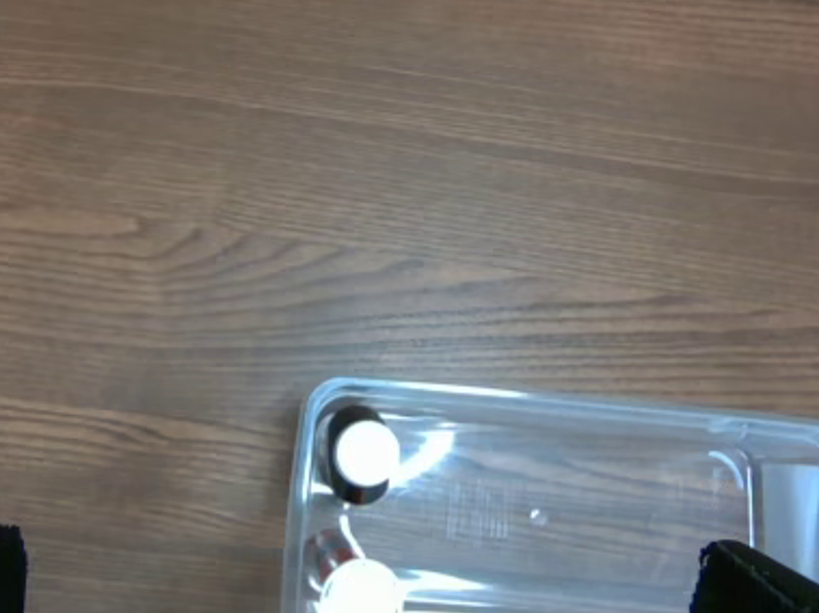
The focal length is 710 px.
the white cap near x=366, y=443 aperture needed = 3 centimeters.
